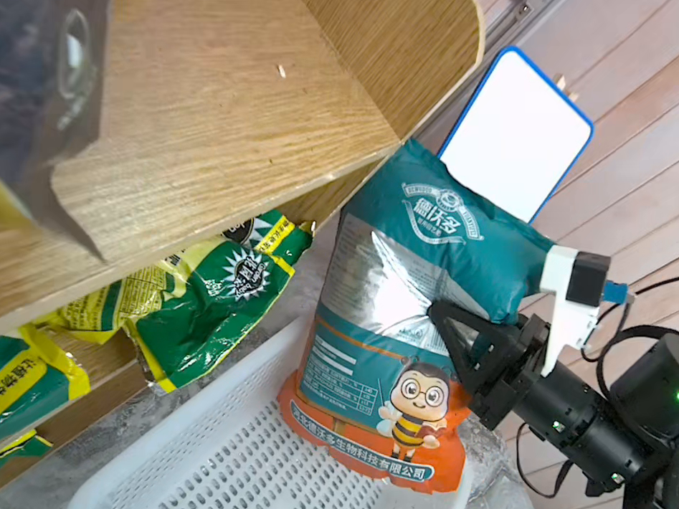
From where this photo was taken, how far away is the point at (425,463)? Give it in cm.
about 41.6cm
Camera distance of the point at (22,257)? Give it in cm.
about 13.2cm
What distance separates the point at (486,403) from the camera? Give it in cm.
about 35.9cm
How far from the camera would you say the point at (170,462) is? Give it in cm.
about 41.4cm
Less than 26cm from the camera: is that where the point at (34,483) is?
no
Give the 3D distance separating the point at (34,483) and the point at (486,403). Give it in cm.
about 35.2cm
